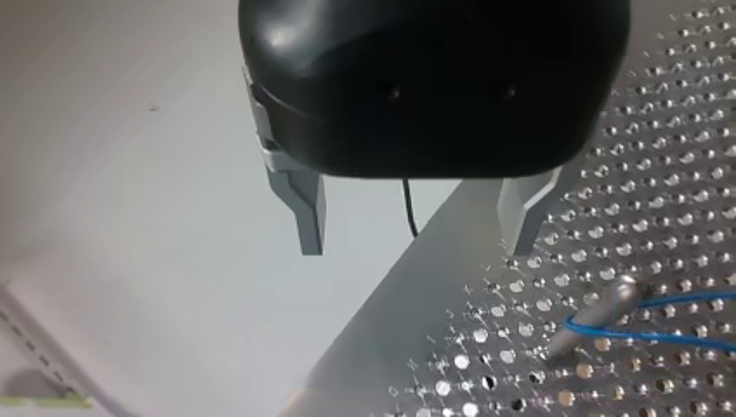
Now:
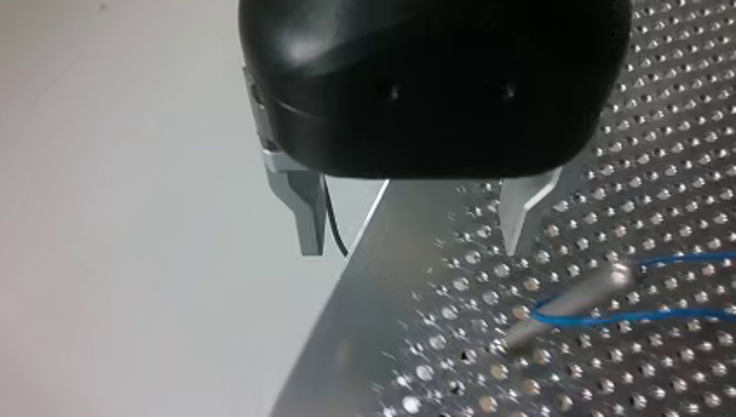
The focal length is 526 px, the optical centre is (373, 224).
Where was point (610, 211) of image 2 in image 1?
[692, 239]
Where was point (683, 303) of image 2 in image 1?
out of view
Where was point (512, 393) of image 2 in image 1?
[546, 400]
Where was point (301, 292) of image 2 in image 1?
[363, 266]
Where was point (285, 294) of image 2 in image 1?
[349, 265]
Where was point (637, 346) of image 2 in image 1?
[692, 383]
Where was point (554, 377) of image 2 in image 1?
[593, 394]
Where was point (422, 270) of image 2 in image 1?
[481, 266]
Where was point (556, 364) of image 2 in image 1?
[598, 378]
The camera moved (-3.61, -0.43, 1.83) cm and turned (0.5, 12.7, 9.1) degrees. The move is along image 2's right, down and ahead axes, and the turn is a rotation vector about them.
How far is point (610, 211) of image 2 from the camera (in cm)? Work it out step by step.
Same point in image 1: (692, 239)
Lens distortion: small
Without the rotation = (692, 239) rotated by (-0.5, -12.7, -9.1) degrees = (549, 205)
Disparity in x = 549 − 610 = -61 px
Pixels from centre = 549 − 373 = 176 px
Depth = (focal length × move right − pixels from centre × move ahead) / disparity = (526 × (-3.61) − 176 × 1.83) / (-61) = (-1898.86 − 322.08) / (-61) = -2220.94 / (-61) = 36.4 cm
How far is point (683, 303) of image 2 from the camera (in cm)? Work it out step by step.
Same point in image 1: out of view, so can't triangulate
Estimated depth ≈ 34.0 cm
